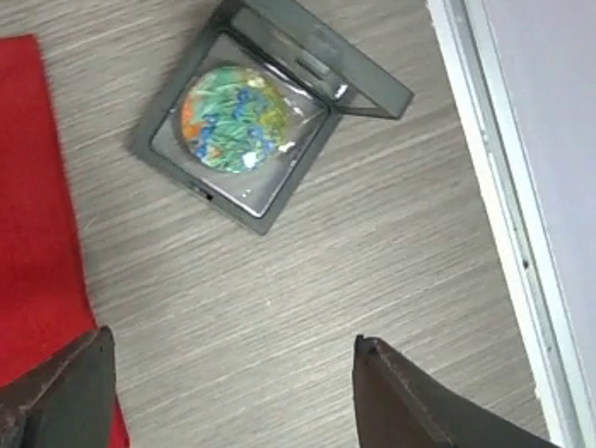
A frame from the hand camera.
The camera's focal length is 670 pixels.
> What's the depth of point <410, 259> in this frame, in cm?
31.9 cm
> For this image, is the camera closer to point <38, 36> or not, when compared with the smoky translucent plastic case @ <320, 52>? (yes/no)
no
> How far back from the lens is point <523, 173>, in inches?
13.1 in
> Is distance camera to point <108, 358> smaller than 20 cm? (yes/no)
yes
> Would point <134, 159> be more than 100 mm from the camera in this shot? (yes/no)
yes
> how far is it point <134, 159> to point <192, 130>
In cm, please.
2.9 cm
